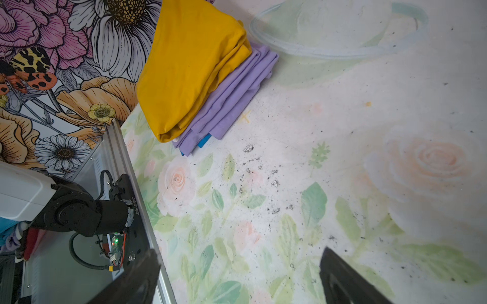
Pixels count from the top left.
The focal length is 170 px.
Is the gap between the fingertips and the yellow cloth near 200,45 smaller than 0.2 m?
No
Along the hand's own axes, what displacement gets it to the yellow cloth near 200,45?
Left: 0.057 m / up: 0.117 m / forward: 0.254 m
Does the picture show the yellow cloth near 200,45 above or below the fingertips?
Above
